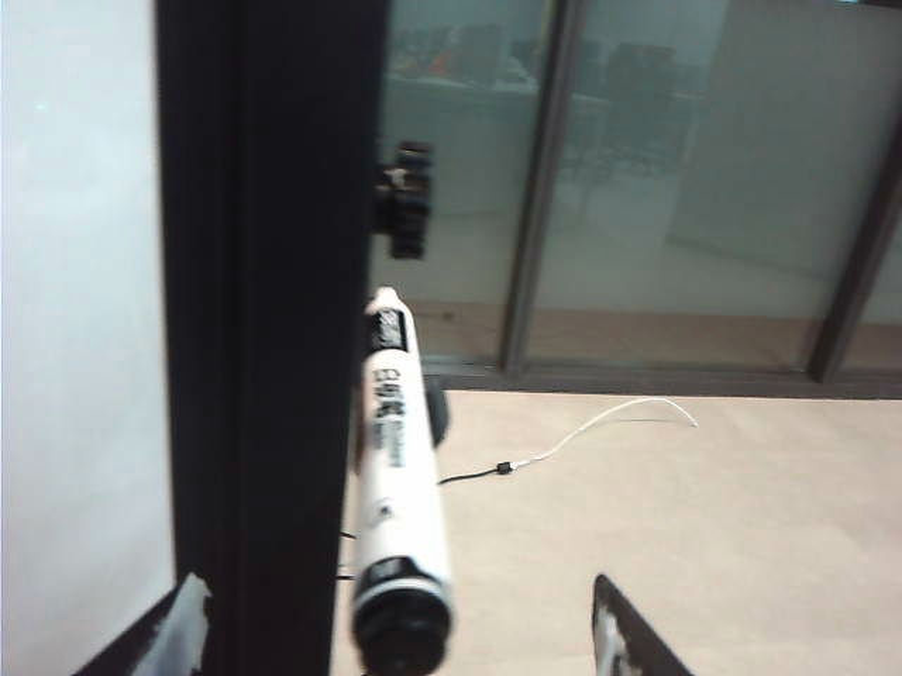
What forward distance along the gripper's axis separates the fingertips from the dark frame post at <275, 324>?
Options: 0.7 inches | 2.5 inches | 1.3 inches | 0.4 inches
1.3 inches
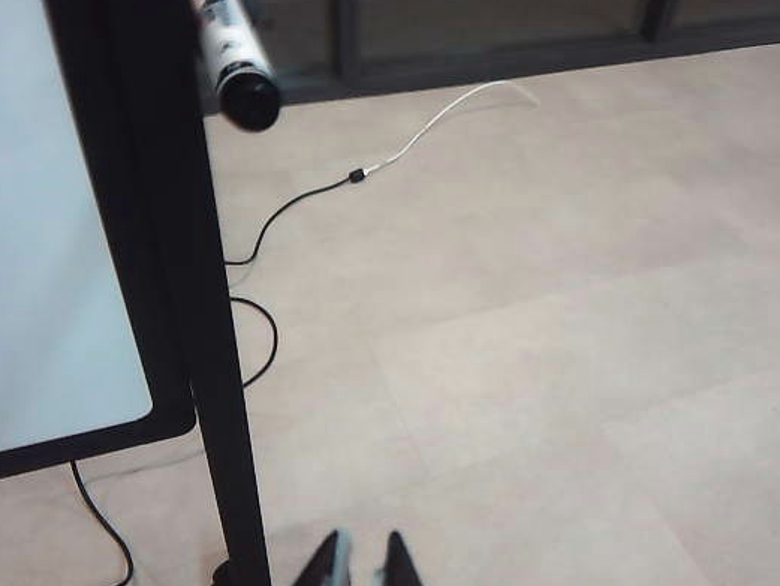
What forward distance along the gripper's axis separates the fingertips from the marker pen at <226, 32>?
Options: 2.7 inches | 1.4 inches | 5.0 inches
5.0 inches
